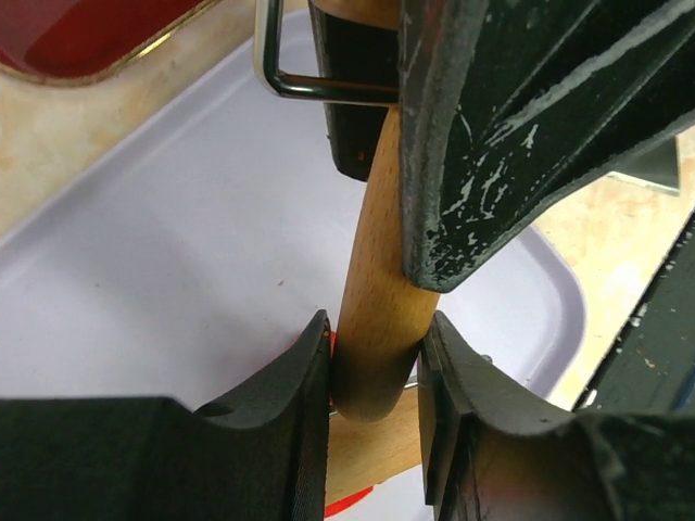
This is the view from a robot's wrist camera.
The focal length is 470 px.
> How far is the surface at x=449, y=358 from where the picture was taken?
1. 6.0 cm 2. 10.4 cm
2.
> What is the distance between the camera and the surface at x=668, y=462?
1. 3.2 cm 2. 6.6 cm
1.
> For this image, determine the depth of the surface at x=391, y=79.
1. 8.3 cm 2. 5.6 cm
1.
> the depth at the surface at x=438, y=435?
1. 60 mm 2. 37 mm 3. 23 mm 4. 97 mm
4.
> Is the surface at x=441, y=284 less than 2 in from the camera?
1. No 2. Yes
1.
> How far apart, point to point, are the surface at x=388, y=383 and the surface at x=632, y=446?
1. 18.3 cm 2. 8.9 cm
2.
